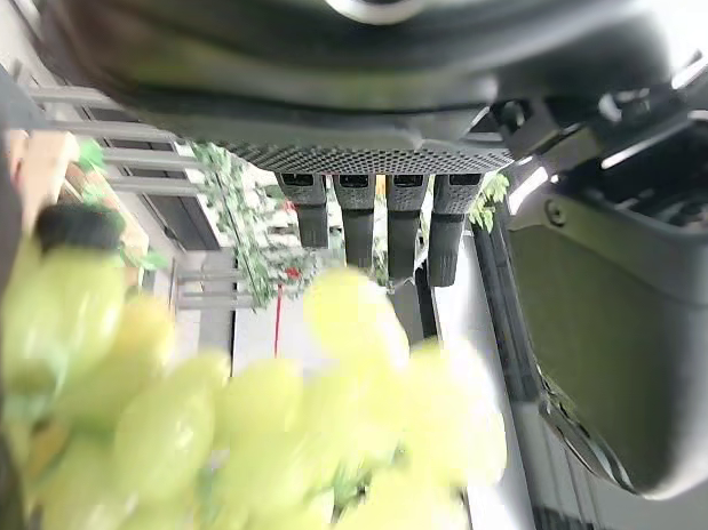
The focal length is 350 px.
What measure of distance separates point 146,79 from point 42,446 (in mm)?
91

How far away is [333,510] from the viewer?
0.088 metres

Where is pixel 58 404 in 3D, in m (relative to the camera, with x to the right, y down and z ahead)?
(-0.074, 0.035, 0.089)

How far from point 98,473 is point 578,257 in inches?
4.55

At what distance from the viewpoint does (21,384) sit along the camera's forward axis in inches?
3.47

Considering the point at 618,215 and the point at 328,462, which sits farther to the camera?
the point at 328,462

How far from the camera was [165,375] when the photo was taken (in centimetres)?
9.3

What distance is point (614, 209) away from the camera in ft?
0.185

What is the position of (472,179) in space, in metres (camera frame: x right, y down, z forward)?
(0.041, -0.030, 0.119)

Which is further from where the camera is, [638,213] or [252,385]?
[252,385]

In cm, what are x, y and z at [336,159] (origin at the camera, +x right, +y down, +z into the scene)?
(-0.4, -2.8, 9.2)

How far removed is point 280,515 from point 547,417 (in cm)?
7.7

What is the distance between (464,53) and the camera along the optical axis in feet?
0.158

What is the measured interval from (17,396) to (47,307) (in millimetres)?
23

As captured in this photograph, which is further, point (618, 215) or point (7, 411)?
point (7, 411)

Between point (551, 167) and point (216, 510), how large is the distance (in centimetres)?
11.0

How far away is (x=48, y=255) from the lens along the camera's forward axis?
0.102 metres

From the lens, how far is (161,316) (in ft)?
0.344

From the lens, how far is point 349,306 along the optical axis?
0.119 metres

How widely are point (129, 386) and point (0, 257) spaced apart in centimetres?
6.9

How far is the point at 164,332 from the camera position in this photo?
0.336 ft
